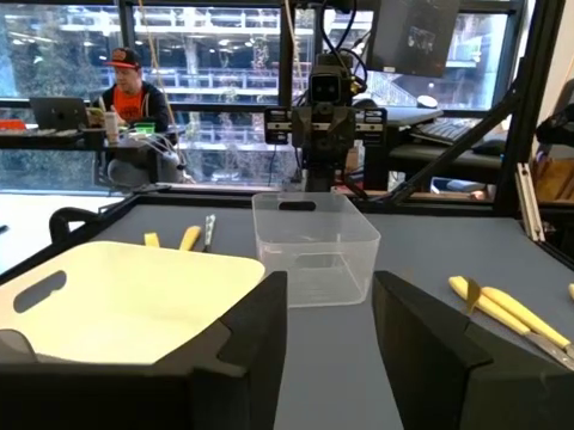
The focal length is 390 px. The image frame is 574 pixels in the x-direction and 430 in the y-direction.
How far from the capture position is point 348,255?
0.412 m

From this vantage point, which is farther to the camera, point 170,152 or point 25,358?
point 170,152

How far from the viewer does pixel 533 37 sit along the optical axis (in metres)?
0.640

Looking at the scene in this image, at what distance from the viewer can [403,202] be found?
0.758 m

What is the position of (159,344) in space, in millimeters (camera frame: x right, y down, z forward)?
(-120, 122, 364)

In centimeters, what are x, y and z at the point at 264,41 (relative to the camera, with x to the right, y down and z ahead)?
(-18.9, -149.6, 333.9)

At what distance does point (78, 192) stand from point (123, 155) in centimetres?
195.4

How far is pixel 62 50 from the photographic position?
10.854 ft

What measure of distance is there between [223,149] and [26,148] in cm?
176.8

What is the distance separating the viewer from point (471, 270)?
0.526 metres

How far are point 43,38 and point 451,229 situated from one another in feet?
12.508

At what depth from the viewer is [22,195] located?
3.629m

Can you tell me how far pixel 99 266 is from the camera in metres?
0.395

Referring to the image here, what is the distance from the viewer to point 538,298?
461mm

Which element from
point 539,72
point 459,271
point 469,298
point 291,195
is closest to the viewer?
point 469,298

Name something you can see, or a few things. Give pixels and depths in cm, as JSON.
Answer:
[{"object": "table", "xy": [325, 346], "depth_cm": 36.9}]

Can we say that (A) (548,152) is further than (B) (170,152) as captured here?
No

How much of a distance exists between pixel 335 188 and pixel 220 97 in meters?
2.924
